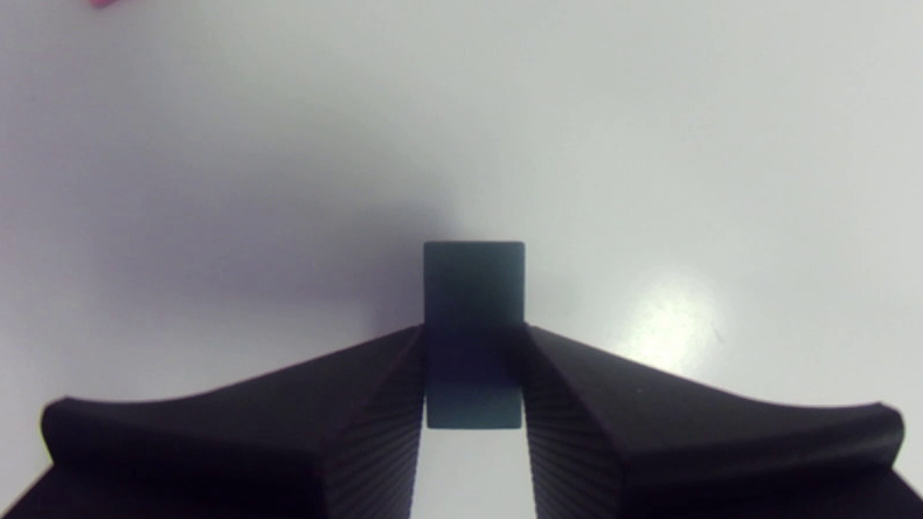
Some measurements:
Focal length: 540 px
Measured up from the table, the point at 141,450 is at 3.6 inches.
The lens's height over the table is 5.5 inches.
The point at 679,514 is 3.9 inches above the table.
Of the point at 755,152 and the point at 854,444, the point at 755,152 is lower.
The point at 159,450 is 3.7 inches above the table.
